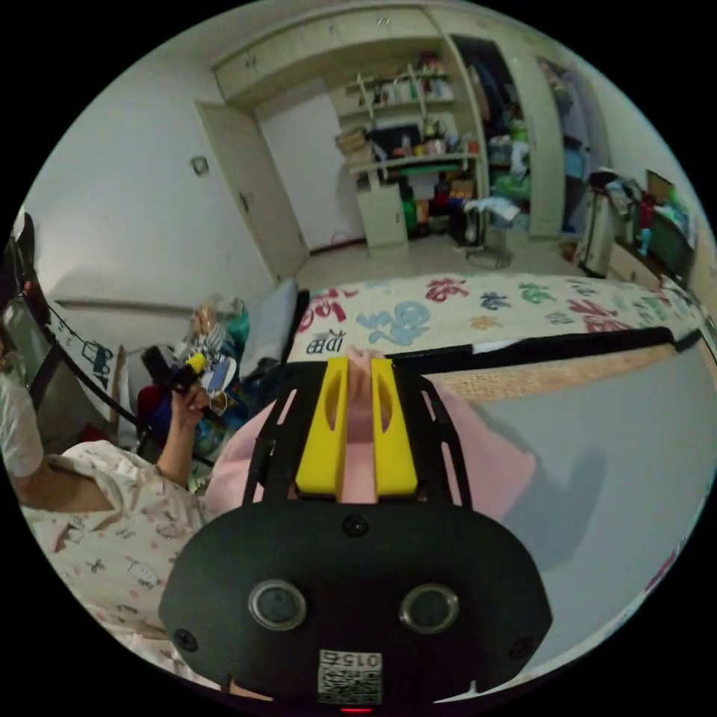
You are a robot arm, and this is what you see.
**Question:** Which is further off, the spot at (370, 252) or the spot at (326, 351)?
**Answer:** the spot at (370, 252)

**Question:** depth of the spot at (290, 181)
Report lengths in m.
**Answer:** 2.29m

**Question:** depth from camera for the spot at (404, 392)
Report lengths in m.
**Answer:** 0.09m

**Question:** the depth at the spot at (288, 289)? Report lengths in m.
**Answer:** 0.99m

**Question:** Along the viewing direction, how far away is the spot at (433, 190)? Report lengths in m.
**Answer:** 2.02m

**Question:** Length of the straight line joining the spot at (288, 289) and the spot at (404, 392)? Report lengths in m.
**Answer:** 1.04m

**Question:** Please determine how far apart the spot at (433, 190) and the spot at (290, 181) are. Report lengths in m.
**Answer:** 2.01m

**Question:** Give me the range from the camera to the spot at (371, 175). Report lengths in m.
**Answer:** 1.78m

